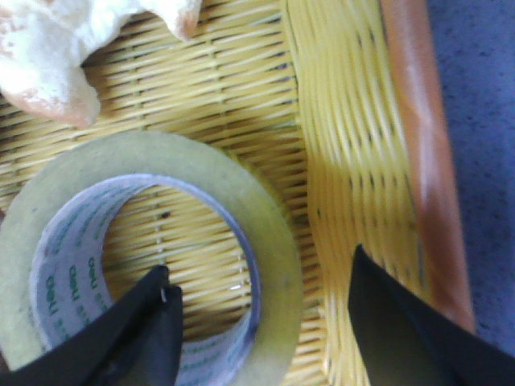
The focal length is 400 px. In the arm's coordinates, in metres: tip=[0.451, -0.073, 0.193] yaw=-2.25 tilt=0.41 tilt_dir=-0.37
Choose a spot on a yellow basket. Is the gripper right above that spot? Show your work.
Yellow basket: pixel (282, 84)
Where the gripper would land: (272, 278)
Gap right in the picture ≈ 0.001 m
Gap up in the picture ≈ 0.079 m
Picture right, in the arm's axes = (cos(yaw), sin(yaw)) = (cos(-2.25), sin(-2.25)) = (-0.628, -0.778)
Picture up, in the arm's axes = (-sin(yaw), cos(yaw)) = (0.778, -0.628)
Move = gap right * picture right + gap up * picture up = 0.001 * (-0.628, -0.778) + 0.079 * (0.778, -0.628) = (0.061, -0.050) m
Goal = tip + move = (0.451, -0.073) + (0.061, -0.050) = (0.512, -0.123) m
Distance to move = sqrt(0.061^2 + (-0.050)^2) = 0.079 m
Lined up (within 0.02 m)? 0.079 >= 0.02, so no
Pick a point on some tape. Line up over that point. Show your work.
Tape: pixel (54, 291)
Where the gripper would land: (272, 278)
Gap right in the picture ≈ -0.083 m
Gap up in the picture ≈ -0.005 m
Picture right, in the arm's axes = (cos(yaw), sin(yaw)) = (cos(-2.25), sin(-2.25)) = (-0.628, -0.778)
Picture up, in the arm's axes = (-sin(yaw), cos(yaw)) = (0.778, -0.628)
Move = gap right * picture right + gap up * picture up = -0.083 * (-0.628, -0.778) + (-0.005) * (0.778, -0.628) = (0.048, 0.068) m
Goal = tip + move = (0.451, -0.073) + (0.048, 0.068) = (0.499, -0.005) m
Distance to move = sqrt(0.048^2 + 0.068^2) = 0.083 m
Lined up before the move (within 0.02 m)? 0.083 >= 0.02, so no
